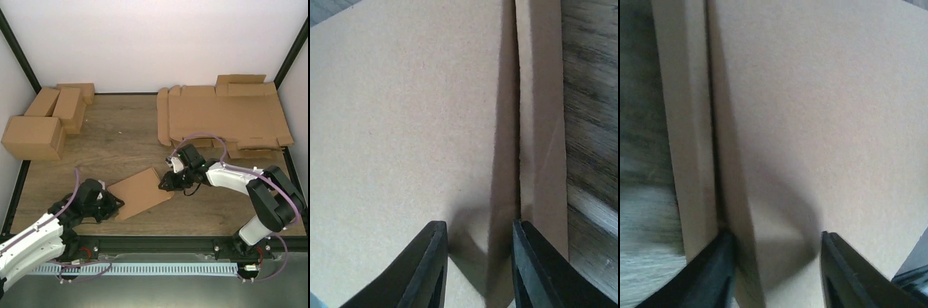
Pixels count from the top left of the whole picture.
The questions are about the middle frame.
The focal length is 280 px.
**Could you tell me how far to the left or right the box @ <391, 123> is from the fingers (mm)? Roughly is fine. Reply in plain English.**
40 mm to the left, approximately.

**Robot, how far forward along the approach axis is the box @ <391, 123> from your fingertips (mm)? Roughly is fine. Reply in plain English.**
The box @ <391, 123>: 44 mm.

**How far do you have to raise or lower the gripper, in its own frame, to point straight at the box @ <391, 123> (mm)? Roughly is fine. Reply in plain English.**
Roughly 24 mm up.

